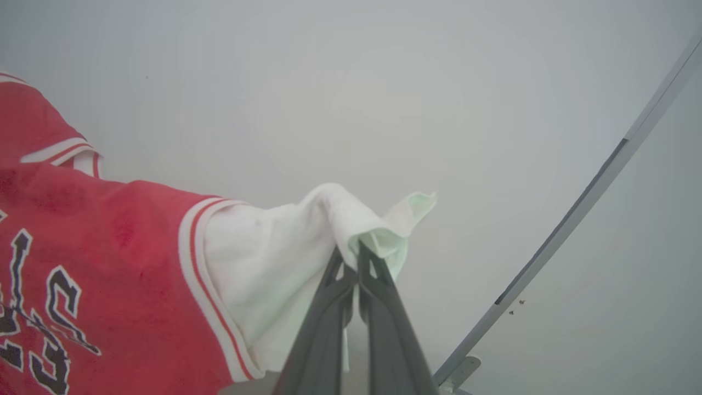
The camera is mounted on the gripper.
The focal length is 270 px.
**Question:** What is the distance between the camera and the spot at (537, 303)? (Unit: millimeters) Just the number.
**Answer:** 543

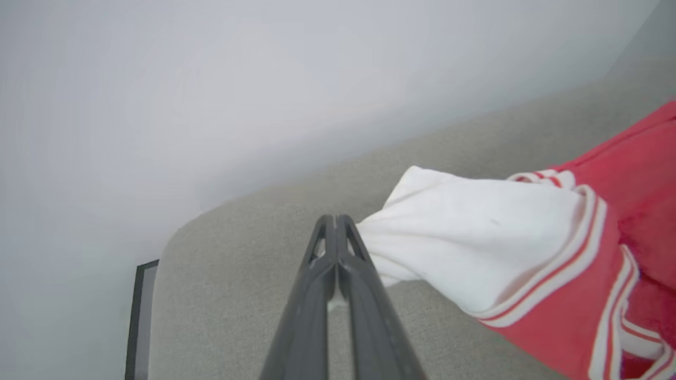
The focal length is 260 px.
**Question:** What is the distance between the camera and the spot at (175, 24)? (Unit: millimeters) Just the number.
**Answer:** 304

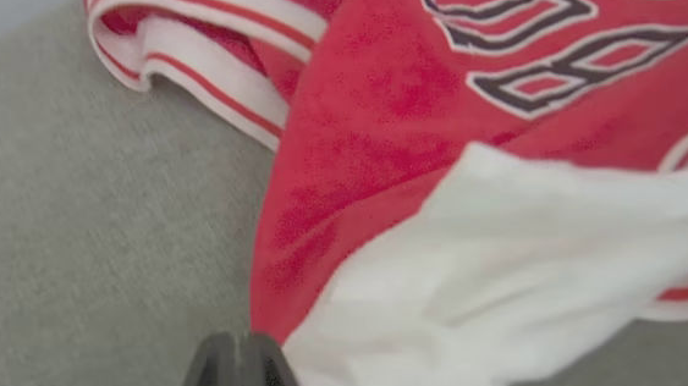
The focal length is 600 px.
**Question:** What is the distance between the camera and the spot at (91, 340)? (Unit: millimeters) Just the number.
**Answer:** 191

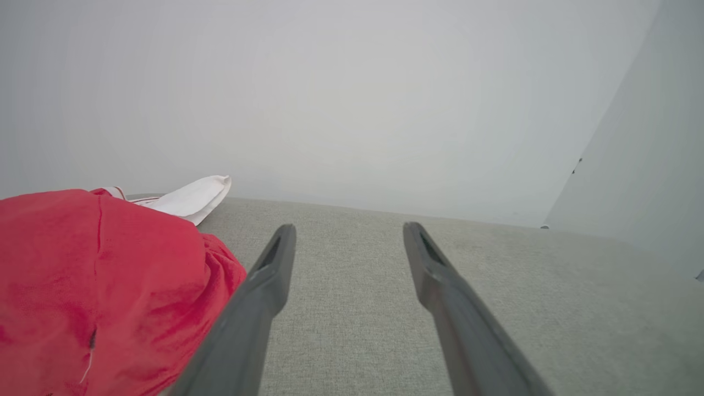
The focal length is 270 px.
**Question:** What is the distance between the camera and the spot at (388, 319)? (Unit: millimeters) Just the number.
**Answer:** 259

